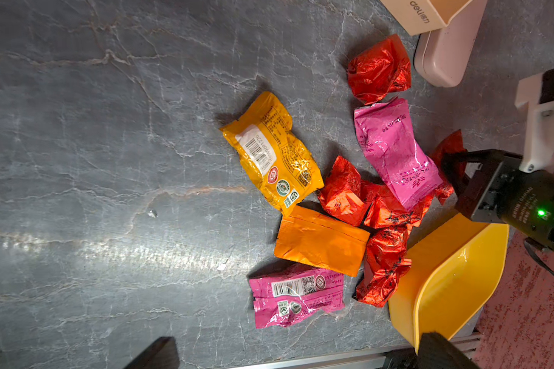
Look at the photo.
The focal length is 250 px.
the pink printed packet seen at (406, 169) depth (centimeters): 28
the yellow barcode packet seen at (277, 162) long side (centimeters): 9
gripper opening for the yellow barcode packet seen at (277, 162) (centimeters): 6
